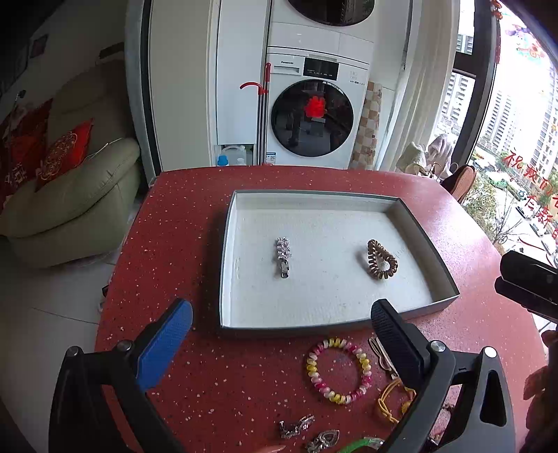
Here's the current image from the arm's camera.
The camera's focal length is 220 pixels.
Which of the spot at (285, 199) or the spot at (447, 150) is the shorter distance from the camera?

the spot at (285, 199)

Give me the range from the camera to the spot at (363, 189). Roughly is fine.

approx. 424 mm

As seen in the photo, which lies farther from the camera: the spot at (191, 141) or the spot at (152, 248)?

the spot at (191, 141)

